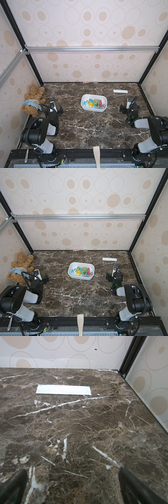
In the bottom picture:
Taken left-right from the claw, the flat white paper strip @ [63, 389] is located one inch to the left.
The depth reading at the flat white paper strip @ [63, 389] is eleven inches.
